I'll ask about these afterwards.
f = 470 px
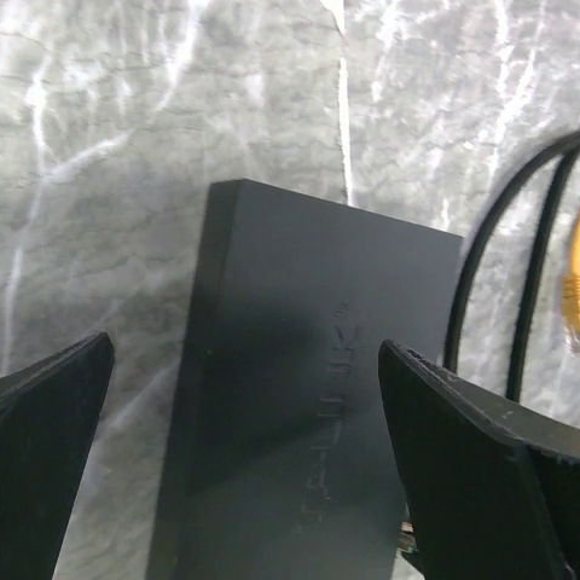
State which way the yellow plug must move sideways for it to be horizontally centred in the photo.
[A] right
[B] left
B
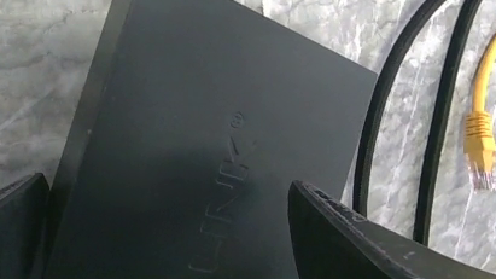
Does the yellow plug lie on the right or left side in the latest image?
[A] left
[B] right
B
